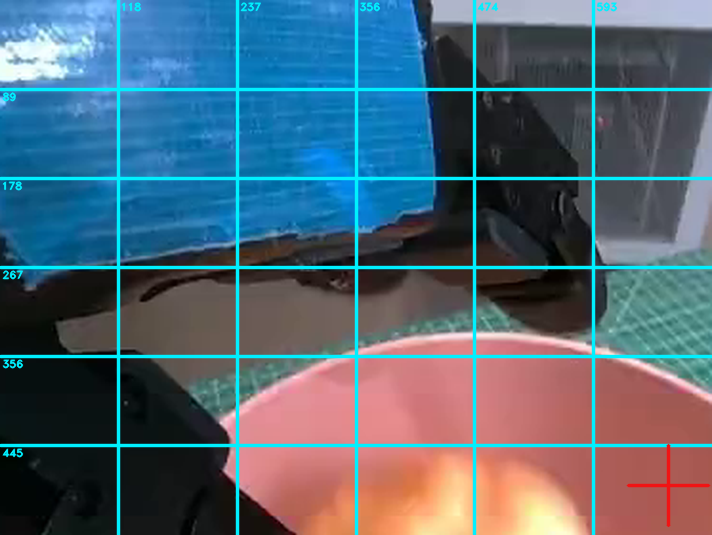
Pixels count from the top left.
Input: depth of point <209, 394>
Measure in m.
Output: 0.382 m
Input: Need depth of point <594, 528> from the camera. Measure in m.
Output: 0.256 m
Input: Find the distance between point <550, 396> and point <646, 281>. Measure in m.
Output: 0.207 m
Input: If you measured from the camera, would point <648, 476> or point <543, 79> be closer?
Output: point <648, 476>
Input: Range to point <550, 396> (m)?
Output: 0.256 m
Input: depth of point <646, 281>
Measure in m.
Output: 0.431 m
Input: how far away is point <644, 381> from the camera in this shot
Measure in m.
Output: 0.243 m
